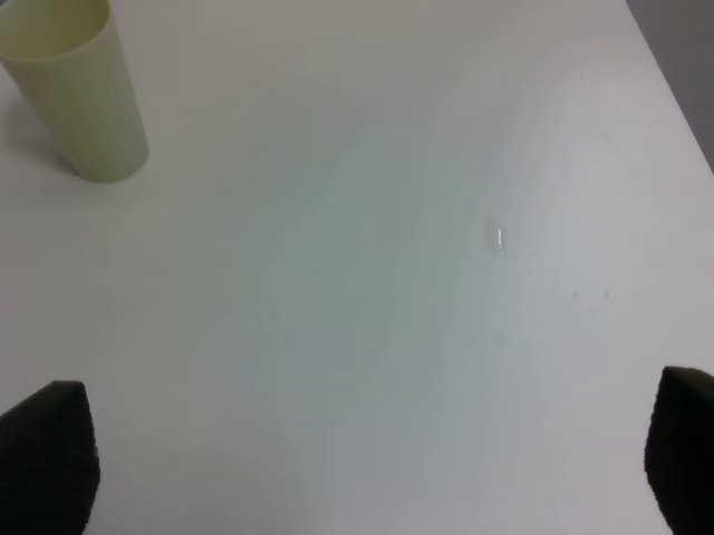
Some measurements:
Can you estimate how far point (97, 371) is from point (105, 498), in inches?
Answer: Approximately 3.3 in
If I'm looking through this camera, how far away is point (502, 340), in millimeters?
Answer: Approximately 436 mm
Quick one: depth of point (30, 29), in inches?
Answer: Approximately 17.1 in
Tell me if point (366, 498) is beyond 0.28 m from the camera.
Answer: Yep
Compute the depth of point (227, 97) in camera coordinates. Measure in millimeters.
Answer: Approximately 589 mm
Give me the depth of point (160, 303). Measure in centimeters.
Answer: Approximately 45.5 cm
